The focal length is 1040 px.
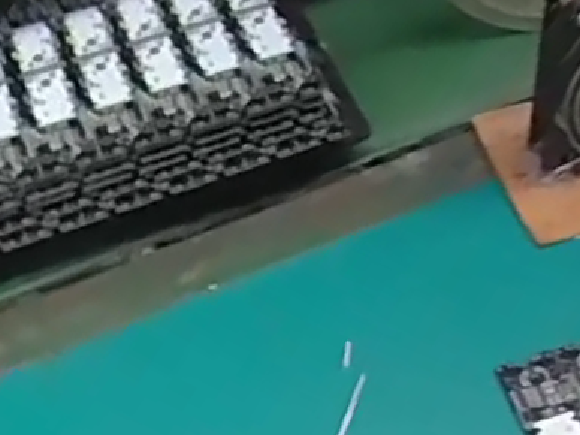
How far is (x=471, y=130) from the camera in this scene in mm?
596

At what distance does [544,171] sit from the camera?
553mm

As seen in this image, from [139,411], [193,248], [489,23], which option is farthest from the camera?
[489,23]

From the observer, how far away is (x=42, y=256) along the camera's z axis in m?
0.58

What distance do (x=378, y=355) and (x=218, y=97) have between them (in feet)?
0.51

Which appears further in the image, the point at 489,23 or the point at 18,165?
the point at 489,23

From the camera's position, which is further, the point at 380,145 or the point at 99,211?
the point at 380,145

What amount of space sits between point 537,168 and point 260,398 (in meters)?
0.20

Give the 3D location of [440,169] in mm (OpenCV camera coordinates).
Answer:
(86, -27, 587)

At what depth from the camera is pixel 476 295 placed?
53.2 centimetres

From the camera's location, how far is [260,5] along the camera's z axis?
585 mm

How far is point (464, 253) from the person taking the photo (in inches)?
21.13

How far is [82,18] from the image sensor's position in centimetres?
59.2

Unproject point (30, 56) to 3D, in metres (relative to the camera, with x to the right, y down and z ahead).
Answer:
(-0.140, -0.088, 0.578)

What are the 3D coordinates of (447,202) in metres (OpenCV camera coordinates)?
(0.085, -0.008, 0.552)

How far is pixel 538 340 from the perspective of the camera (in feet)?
1.72

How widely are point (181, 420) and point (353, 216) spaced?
5.95 inches

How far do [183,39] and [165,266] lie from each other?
124 millimetres

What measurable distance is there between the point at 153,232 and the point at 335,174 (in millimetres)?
110

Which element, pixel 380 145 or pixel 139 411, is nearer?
pixel 139 411

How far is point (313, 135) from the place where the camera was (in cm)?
56.4

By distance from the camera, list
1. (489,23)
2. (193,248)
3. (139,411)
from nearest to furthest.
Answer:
(139,411) < (193,248) < (489,23)
